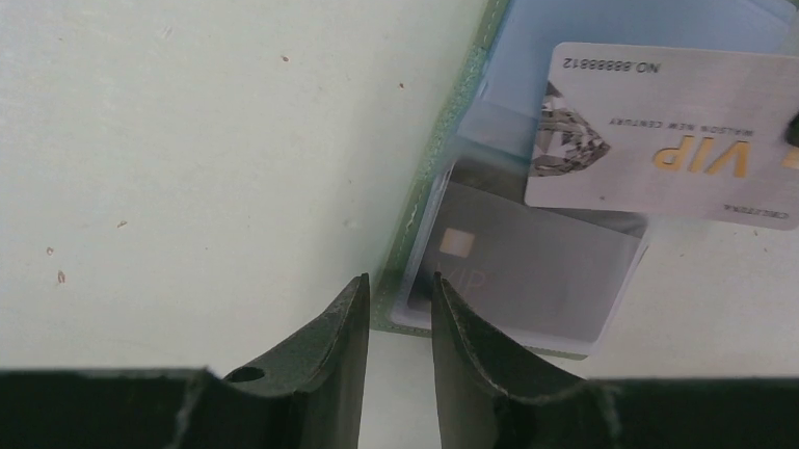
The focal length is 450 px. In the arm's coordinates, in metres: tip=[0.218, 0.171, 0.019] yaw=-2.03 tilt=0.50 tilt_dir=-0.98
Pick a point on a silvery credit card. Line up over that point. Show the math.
Silvery credit card: pixel (667, 119)
Where the gripper would land: (397, 280)
Offset right in the picture ≈ 0.078 m
Offset up in the picture ≈ 0.054 m
Picture right, in the arm's axes = (cos(yaw), sin(yaw)) = (cos(-2.03), sin(-2.03)) = (-0.443, -0.896)
Picture up, in the arm's axes = (-sin(yaw), cos(yaw)) = (0.896, -0.443)
Move = offset right × picture right + offset up × picture up = 0.078 × (-0.443, -0.896) + 0.054 × (0.896, -0.443) = (0.014, -0.094) m
Goal = tip + move = (0.218, 0.171) + (0.014, -0.094) = (0.232, 0.077) m
Distance to move = √(0.014² + (-0.094)²) = 0.095 m
Lined up already (within 0.02 m)? 0.095 ≥ 0.02, so no
